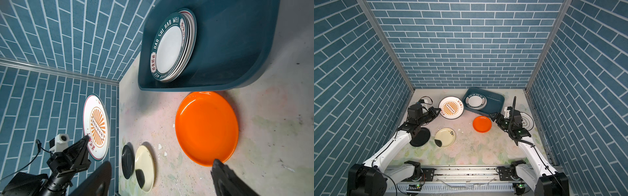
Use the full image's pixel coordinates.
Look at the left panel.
Q: Based on this wrist cam shot, is the dark teal bin near <229, 42> left of where the TCP is now? Reply YES or NO.
A: NO
Q: State the lateral offset of the orange plate near <206, 128> with respect to the gripper tips. Roughly is fine. Answer in a sentence.
A: With respect to the gripper tips, the lateral displacement of the orange plate near <206, 128> is 4 in right.
Q: In the wrist camera image, does the gripper need to move up or down to point straight at the dark teal bin near <229, 42>? Answer in a sentence.
A: To point right at the dark teal bin near <229, 42>, the image-frame shift for the gripper is up.
Q: How far in front of the end effector tip, along its axis, is the orange plate near <206, 128>? Roughly is fine. Answer in a sentence.
A: The forward offset of the orange plate near <206, 128> from the gripper's fingertips along the gripper's pointing direction is 5 in.
